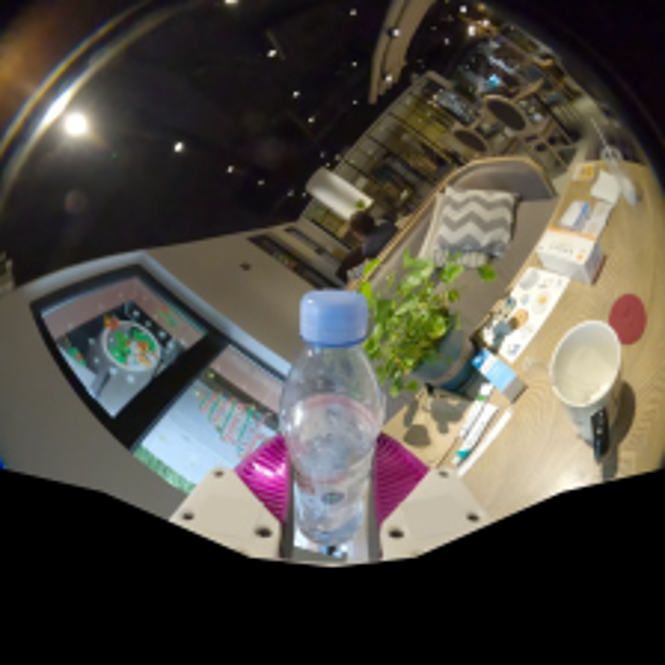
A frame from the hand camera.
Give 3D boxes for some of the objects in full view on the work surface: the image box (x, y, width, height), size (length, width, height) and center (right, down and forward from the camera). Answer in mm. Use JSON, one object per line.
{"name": "blue and white box", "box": [472, 350, 53, 51], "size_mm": [105, 39, 41], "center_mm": [281, 73, 370]}

